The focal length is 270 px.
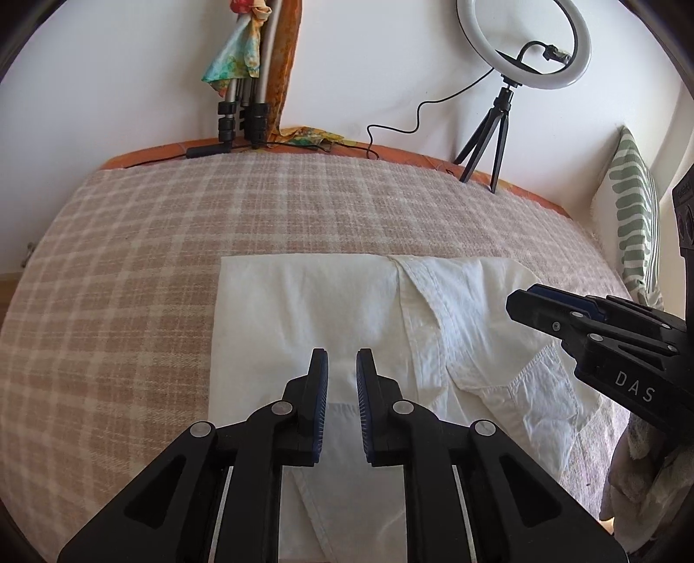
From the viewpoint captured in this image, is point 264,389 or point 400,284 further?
point 400,284

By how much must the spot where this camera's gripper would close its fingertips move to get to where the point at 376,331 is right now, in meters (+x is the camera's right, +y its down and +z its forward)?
(0.020, -0.008, 0.020)

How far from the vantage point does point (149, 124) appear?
30.1 centimetres

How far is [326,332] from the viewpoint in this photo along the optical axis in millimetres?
147

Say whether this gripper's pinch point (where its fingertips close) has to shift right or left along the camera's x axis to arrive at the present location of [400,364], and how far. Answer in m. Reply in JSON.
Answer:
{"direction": "right", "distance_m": 0.033}

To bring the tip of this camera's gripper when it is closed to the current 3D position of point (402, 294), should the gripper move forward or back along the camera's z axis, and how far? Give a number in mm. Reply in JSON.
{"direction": "forward", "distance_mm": 36}

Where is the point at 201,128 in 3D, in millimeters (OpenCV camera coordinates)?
(-234, -264, 342)

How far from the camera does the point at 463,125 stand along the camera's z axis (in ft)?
1.337

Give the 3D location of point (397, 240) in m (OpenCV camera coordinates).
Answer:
(0.055, -0.045, 0.256)

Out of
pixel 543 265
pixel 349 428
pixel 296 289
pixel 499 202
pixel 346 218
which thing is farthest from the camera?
pixel 499 202

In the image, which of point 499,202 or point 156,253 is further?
point 499,202

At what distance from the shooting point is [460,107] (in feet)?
1.229

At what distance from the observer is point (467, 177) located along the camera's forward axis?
1.321ft

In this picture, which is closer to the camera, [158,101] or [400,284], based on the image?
[400,284]

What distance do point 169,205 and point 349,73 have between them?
32.6 centimetres

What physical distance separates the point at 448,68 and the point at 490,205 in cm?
25.4

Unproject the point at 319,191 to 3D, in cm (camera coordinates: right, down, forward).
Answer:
(-2.4, -10.7, 28.7)

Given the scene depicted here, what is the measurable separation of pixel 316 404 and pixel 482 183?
1.666 feet

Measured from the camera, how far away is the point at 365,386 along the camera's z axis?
0.086 m

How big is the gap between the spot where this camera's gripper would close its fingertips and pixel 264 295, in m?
0.060

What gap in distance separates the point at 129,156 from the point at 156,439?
17.93 inches

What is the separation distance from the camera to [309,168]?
32.0 centimetres

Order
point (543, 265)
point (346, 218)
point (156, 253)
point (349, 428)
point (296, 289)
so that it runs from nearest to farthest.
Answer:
point (349, 428), point (296, 289), point (156, 253), point (346, 218), point (543, 265)

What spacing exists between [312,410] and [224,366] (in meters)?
0.073

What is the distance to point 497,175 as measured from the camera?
397mm

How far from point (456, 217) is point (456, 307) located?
0.633 feet

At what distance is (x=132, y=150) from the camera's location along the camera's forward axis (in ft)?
1.062
